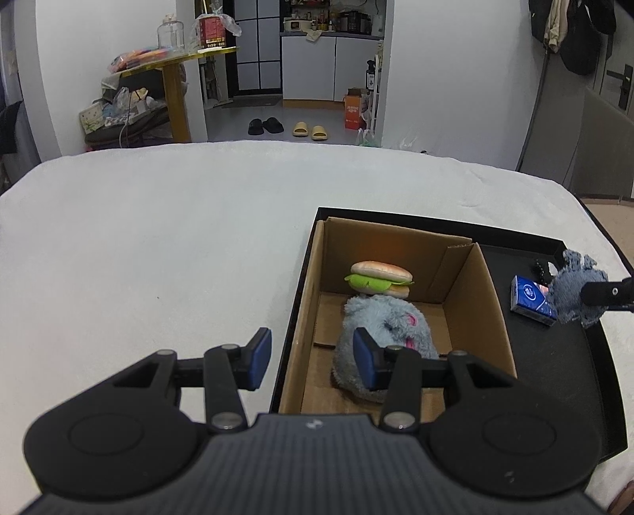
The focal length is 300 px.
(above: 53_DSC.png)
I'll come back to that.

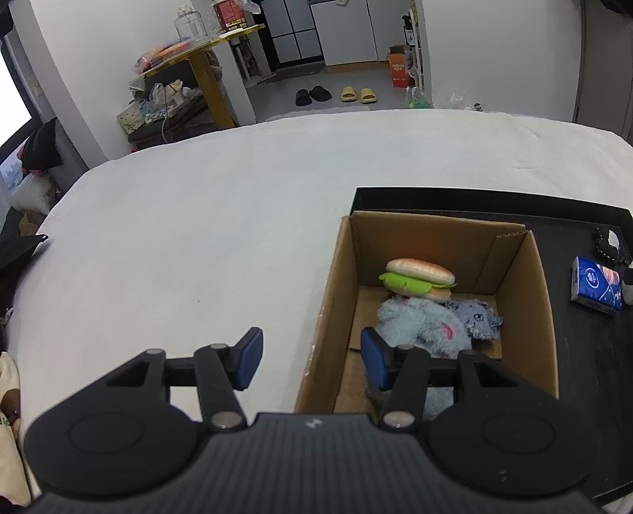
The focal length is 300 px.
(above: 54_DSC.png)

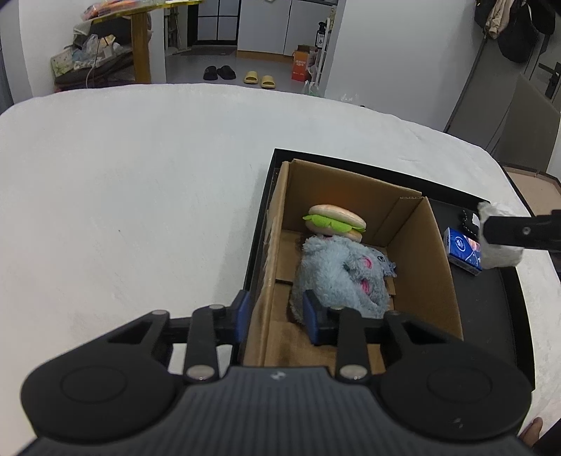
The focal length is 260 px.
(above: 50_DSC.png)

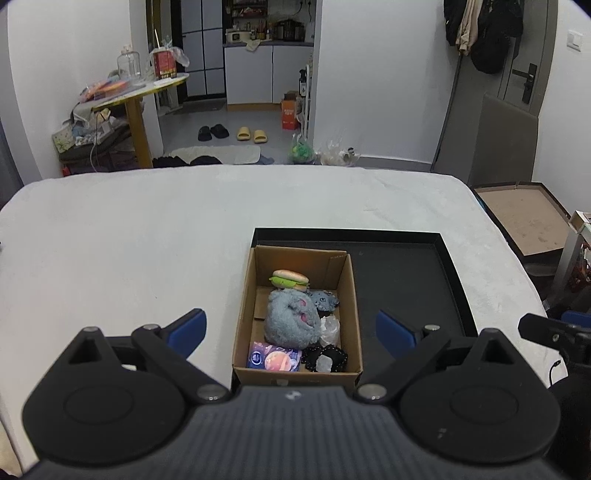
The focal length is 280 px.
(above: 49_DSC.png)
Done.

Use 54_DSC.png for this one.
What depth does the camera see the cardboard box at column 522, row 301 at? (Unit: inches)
7.2 in

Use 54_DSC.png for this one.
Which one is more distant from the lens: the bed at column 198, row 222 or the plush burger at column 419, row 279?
the bed

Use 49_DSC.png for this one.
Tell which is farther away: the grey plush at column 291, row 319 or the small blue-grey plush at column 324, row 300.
the small blue-grey plush

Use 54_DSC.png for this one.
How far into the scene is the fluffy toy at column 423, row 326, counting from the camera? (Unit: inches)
7.3 in

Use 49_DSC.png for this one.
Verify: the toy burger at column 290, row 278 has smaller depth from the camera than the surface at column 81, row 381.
no

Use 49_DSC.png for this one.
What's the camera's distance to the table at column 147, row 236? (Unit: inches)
23.1 in

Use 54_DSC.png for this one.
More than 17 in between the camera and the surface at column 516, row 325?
no

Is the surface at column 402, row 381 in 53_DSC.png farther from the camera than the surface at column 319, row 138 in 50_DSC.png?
no

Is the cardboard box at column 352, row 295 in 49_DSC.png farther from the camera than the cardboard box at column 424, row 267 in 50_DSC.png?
yes

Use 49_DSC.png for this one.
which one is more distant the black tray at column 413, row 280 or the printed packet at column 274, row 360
the black tray

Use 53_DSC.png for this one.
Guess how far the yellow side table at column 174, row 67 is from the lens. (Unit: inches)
34.1 in

